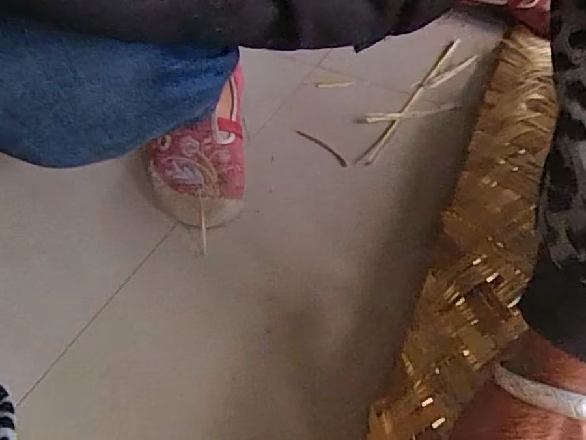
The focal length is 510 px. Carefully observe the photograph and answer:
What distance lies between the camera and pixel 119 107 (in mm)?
208

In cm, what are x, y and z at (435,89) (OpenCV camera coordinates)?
(17.6, -16.1, 63.0)

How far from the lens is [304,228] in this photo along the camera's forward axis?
0.514 m

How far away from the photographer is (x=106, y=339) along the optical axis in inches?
17.10

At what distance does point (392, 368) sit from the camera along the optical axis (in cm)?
40.2

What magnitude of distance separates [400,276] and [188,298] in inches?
7.48

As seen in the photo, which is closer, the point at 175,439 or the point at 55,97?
the point at 55,97

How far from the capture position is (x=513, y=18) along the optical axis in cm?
70.9

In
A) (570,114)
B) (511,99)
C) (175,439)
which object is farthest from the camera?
(511,99)

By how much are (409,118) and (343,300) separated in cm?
25.6

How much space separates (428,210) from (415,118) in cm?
14.7

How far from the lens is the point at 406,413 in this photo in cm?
35.9

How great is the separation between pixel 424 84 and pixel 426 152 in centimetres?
13.0

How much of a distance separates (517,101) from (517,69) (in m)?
0.083

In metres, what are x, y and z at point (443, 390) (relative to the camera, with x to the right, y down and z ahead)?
(0.104, 0.117, 0.351)

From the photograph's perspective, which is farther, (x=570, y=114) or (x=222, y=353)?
(x=222, y=353)

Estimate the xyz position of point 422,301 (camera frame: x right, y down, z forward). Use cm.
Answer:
(10.7, 6.7, 42.0)

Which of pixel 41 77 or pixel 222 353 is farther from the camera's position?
pixel 222 353

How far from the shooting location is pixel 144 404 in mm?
398

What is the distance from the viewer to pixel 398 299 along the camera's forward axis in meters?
0.442

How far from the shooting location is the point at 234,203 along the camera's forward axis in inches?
19.67

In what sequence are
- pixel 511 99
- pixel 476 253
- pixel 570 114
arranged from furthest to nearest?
pixel 511 99 → pixel 476 253 → pixel 570 114

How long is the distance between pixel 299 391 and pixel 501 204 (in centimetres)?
23.5
